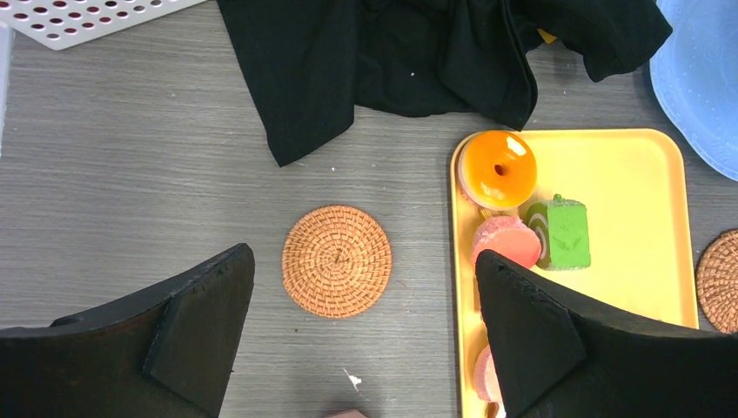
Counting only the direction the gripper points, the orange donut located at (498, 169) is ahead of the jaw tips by 15.5 centimeters.
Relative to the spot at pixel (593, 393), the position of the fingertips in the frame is higher.
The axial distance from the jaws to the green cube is 10.5 centimeters.
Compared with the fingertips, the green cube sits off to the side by 15.2 centimeters right.
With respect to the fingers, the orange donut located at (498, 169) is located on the right.
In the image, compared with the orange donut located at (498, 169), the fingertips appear lower.
